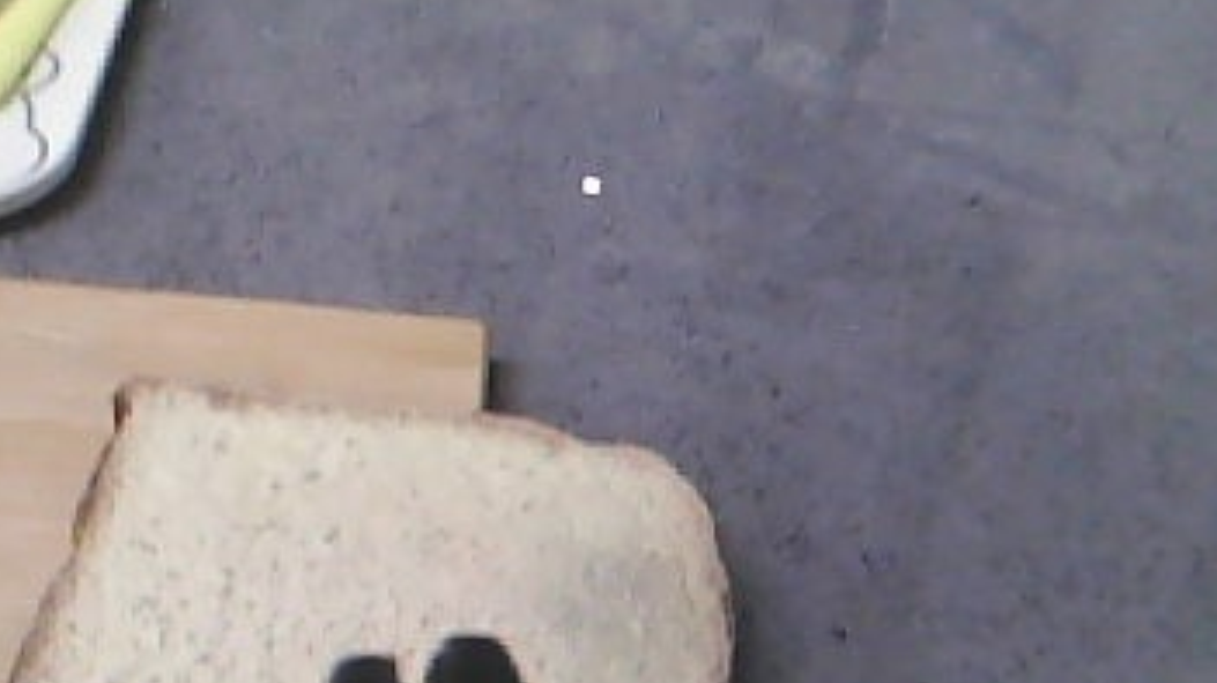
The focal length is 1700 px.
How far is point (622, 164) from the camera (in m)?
0.532
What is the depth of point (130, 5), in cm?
58.6
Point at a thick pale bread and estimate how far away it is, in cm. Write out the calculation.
Location: (265, 542)
Edge pixels: (42, 600), (725, 610)
Span in the image = √((725 - 42)² + (610 - 600)²) = 683 px
True span ≈ 13.8 cm
Depth = focal length · true span / span in the image = 1700 · 13.8 / 683 = 34.3 cm
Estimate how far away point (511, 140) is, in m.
0.541
